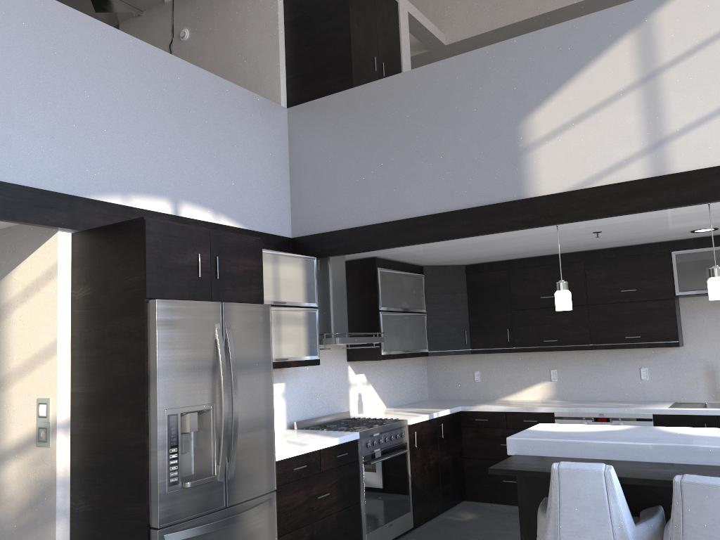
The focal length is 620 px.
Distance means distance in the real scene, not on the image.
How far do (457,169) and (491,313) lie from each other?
7.45 ft

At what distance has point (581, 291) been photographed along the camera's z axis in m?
5.75

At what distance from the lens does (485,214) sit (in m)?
4.16

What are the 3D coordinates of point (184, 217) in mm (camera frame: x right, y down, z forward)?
(-1155, -408, 4106)

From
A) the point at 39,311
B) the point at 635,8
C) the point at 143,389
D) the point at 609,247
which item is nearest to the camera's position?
the point at 143,389

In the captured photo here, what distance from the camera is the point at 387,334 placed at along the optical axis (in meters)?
5.54

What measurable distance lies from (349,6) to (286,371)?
2945 mm

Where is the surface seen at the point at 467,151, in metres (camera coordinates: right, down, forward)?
(0.74, -0.88, 4.29)

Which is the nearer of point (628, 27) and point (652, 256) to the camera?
point (628, 27)

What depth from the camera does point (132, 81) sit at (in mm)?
3885

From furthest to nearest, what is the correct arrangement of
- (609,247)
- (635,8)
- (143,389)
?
1. (609,247)
2. (635,8)
3. (143,389)

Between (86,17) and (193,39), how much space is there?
232 centimetres

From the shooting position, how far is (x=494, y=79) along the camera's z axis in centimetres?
422

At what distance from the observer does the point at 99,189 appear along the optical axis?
3612 millimetres

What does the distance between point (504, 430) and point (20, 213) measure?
432 centimetres

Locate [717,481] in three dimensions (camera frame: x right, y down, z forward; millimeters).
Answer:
(1327, 748, 2314)

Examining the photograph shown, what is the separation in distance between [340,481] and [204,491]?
1.27 meters

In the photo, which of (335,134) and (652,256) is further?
(652,256)

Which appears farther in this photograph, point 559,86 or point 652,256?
point 652,256

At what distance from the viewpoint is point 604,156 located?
150 inches

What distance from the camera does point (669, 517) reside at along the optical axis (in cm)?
297

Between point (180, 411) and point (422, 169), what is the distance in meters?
2.40

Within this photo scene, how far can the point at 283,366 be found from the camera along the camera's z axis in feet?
14.2
